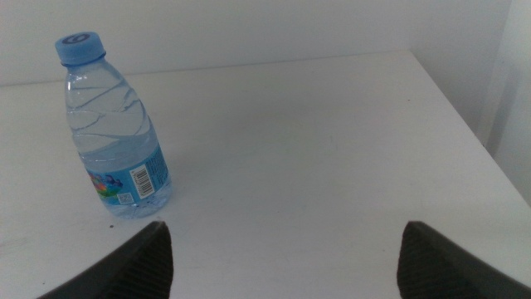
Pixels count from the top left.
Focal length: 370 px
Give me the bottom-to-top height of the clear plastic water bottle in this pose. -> 162 millimetres
